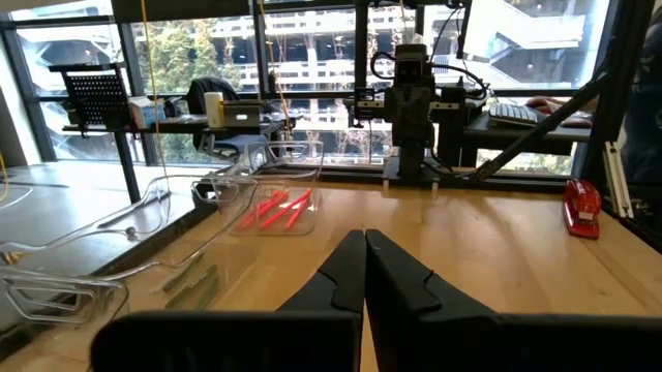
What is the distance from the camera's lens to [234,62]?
3.361m

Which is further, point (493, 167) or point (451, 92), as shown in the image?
point (493, 167)

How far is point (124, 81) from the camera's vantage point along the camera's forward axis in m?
2.204

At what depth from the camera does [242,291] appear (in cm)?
40.8

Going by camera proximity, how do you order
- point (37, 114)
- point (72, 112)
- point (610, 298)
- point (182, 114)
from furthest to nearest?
point (37, 114)
point (182, 114)
point (72, 112)
point (610, 298)

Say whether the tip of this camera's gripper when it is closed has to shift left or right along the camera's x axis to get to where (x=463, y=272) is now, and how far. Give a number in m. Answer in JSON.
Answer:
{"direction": "right", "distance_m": 0.159}

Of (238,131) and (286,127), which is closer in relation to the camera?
(238,131)

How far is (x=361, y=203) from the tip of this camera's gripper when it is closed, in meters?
0.563

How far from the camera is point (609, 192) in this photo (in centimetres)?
65.2

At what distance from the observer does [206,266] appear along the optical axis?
0.466m

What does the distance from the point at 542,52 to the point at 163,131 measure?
11.210 ft

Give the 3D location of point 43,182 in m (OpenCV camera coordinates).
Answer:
(-3.338, -0.083, 3.812)

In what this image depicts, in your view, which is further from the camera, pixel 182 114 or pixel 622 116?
pixel 182 114

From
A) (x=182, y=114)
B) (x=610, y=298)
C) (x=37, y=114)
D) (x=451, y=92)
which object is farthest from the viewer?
(x=37, y=114)

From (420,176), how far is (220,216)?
0.434 meters

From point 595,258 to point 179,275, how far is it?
22.24 inches

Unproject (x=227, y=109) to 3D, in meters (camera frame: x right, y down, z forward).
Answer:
(-0.672, -0.506, 2.100)

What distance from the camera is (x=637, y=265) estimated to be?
0.441m

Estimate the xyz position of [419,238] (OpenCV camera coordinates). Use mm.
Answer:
(134, 77, 527)

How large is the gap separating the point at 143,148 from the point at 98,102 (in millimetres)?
1769

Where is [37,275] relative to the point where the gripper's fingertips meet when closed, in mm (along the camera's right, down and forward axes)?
(-248, 50, 157)

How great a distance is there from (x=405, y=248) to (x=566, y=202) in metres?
0.346

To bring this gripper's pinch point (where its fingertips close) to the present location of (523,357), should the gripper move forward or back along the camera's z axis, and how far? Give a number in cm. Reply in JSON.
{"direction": "back", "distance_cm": 7.4}

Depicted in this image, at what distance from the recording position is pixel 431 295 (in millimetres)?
64

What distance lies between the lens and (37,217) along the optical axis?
9.361 feet

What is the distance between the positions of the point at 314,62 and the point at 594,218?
321.5 centimetres

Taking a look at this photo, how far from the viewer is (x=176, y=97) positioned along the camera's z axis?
2617 mm
